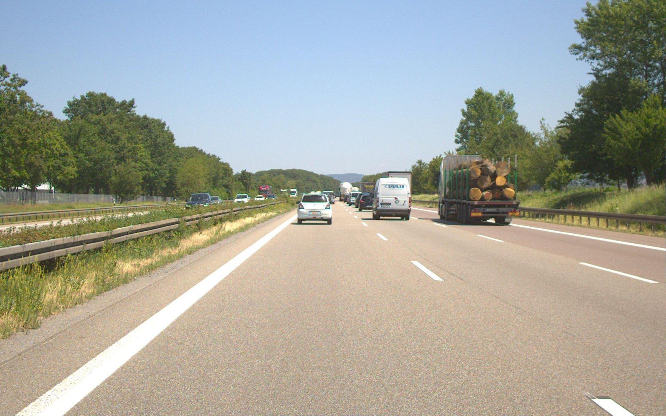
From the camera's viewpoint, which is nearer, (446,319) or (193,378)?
(193,378)

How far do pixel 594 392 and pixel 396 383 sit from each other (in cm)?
156

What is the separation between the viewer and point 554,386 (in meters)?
9.50

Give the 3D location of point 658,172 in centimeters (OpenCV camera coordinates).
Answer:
(2054, -193, 7443)

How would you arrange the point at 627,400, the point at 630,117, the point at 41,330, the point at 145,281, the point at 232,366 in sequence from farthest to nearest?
the point at 630,117 > the point at 145,281 > the point at 41,330 > the point at 232,366 > the point at 627,400

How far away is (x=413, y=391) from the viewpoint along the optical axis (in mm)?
9205

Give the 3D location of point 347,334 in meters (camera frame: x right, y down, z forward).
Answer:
(0.18, 1.41, 12.91)

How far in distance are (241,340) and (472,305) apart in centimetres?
498

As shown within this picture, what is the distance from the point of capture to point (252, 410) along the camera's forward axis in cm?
838

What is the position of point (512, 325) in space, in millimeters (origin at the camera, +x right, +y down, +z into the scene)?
(2134, 1416, 13933)

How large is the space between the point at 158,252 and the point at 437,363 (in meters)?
16.1

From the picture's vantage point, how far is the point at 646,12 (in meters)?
76.2

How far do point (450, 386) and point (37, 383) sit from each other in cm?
330

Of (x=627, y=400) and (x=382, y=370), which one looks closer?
(x=627, y=400)

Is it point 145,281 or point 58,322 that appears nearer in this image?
point 58,322

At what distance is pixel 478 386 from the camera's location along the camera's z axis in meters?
9.48

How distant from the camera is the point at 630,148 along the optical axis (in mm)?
73804

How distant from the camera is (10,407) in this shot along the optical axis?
8.39 meters

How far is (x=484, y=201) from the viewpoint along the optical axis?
58.0 metres

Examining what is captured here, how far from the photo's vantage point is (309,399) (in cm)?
888

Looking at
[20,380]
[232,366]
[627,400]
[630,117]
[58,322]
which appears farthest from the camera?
[630,117]

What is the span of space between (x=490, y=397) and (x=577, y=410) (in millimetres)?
754

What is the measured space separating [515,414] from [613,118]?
73046mm
